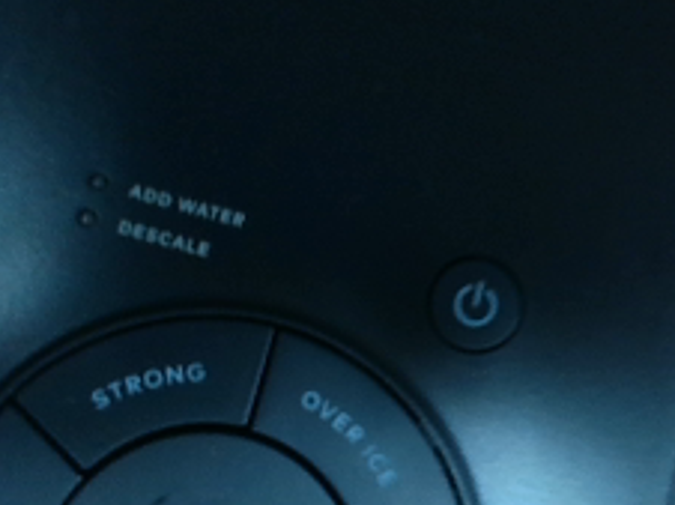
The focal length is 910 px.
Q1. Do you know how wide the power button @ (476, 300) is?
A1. Roughly 1.1 cm

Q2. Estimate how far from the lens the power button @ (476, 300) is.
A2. Roughly 11.7 cm

